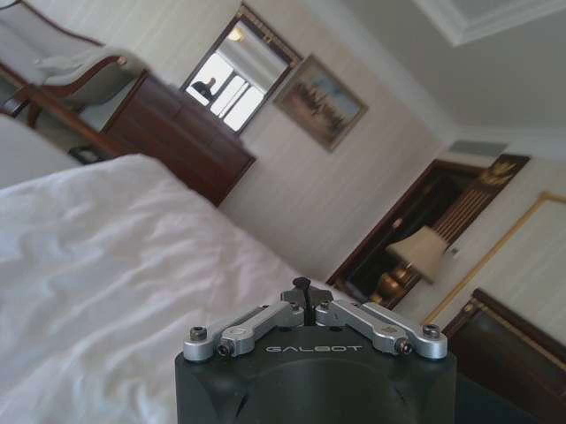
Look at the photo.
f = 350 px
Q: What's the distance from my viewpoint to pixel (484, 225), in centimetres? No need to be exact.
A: 263 cm
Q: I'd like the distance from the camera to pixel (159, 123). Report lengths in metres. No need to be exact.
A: 2.86 m
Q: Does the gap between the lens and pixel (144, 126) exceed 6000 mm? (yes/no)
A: no
